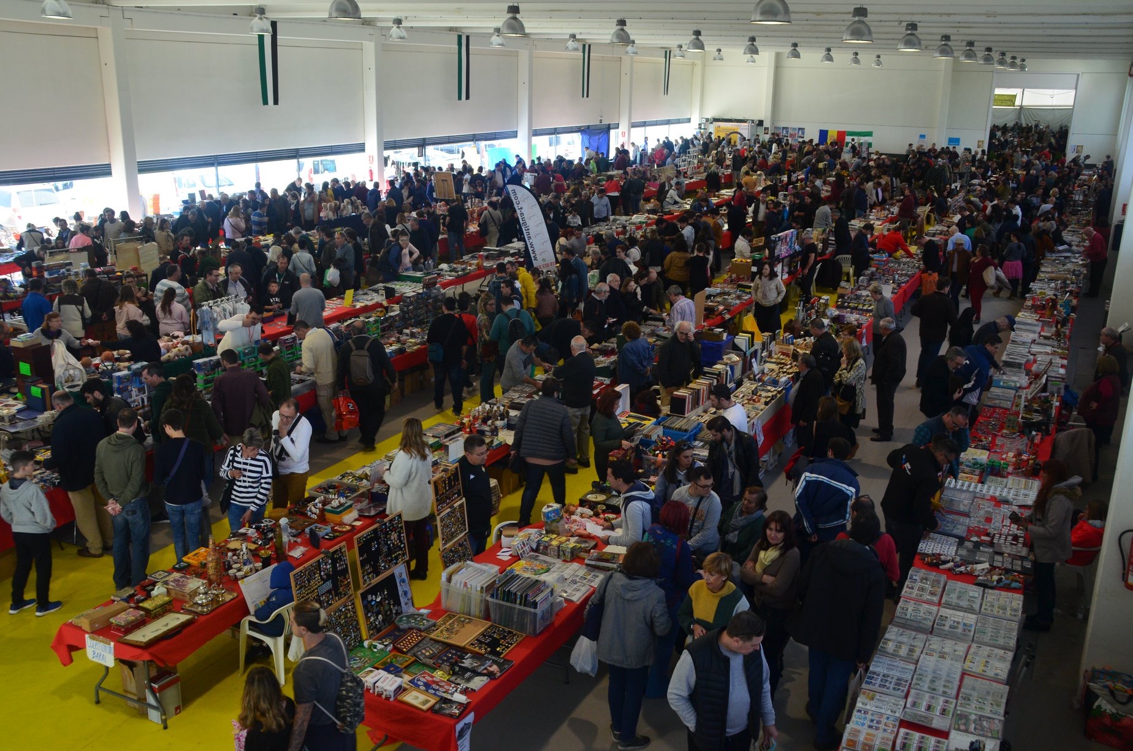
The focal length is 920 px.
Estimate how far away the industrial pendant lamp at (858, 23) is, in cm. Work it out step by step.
Edge pixels: (858, 6), (858, 43)
Physical span ≈ 34.3 cm
Span in the image = 43 - 6 = 37 px
Depth = focal length * physical span / span in the image = 920 * 34.3 / 37 = 852.9 cm
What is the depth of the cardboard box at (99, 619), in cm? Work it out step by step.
Edge pixels: (77, 626), (128, 605)
Physical span ≈ 32.8 cm
Span in the image = sqrt((128 - 77)^2 + (626 - 605)^2) = 55 px
Depth = focal length * physical span / span in the image = 920 * 32.8 / 55 = 548.7 cm
